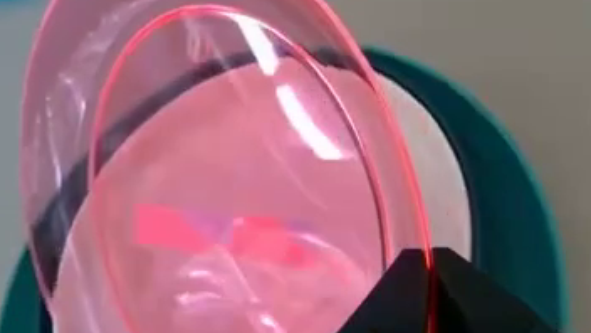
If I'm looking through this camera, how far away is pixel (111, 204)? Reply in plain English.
From the viewpoint of this photo, pixel (111, 204) is 176 millimetres away.
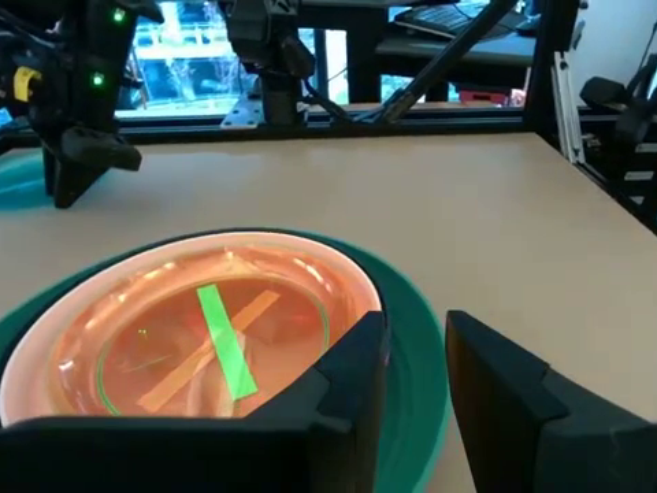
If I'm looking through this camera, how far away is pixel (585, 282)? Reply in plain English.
From the viewpoint of this photo, pixel (585, 282) is 325 millimetres away.
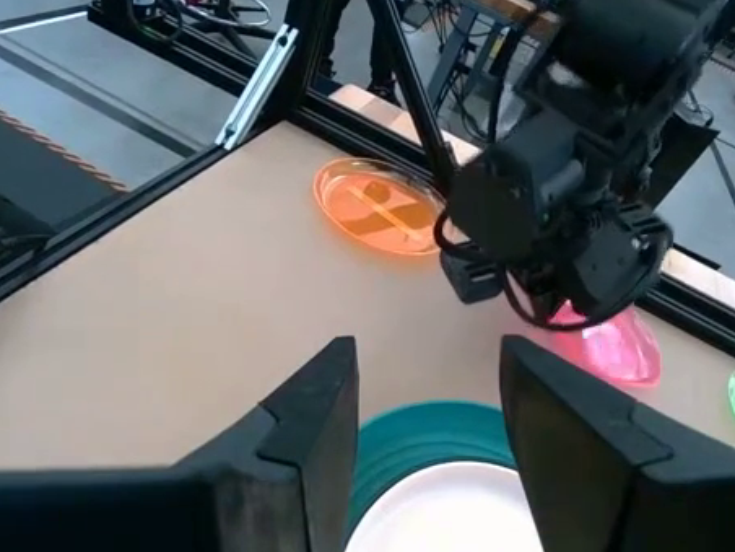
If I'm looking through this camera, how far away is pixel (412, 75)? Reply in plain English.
From the viewpoint of this photo, pixel (412, 75) is 586 millimetres away.
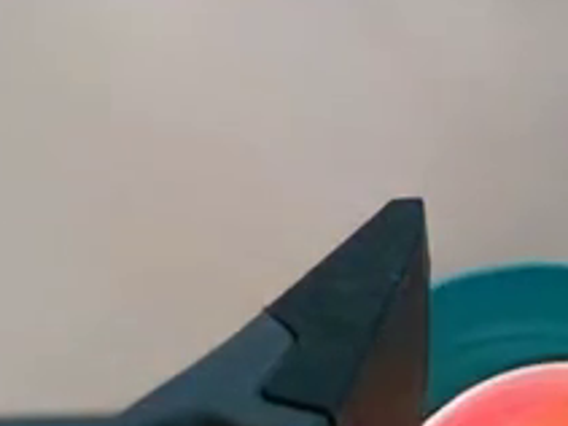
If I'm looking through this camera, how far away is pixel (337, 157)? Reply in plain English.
From the viewpoint of this photo, pixel (337, 157) is 416 millimetres away.
